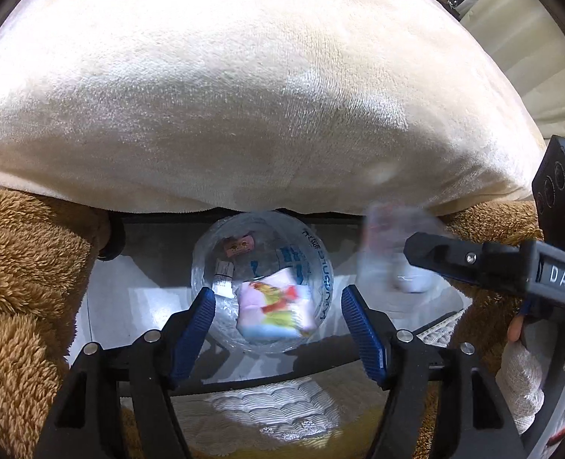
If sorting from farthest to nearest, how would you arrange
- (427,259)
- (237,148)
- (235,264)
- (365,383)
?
1. (235,264)
2. (365,383)
3. (237,148)
4. (427,259)

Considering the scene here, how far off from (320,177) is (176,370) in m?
0.145

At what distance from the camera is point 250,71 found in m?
0.083

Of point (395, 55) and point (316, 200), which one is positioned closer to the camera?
point (395, 55)

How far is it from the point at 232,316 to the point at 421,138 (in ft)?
1.472

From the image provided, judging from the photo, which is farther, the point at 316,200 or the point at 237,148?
the point at 316,200

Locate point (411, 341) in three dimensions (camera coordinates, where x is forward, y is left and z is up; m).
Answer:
(0.070, -0.048, -0.042)

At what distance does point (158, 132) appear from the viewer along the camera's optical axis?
97mm

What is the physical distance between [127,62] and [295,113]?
0.084 metres

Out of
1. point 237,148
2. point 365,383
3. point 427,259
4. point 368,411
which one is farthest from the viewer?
point 365,383

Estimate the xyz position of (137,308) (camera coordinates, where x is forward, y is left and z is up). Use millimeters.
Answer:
(419, 322, -174)

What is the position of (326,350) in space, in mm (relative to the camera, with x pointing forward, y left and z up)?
(522, -112, -304)

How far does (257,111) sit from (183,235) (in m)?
0.436

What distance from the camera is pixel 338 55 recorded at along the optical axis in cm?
9.0

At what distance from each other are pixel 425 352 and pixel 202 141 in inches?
5.45

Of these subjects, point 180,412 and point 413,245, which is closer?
point 413,245

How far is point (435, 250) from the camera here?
9.6cm

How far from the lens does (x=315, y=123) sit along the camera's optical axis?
0.111 metres

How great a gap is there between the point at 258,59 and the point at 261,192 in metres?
0.105

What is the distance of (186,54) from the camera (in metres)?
0.071

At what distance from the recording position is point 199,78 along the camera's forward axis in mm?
79

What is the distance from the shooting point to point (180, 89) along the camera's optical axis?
0.080 m

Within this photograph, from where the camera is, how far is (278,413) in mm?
271
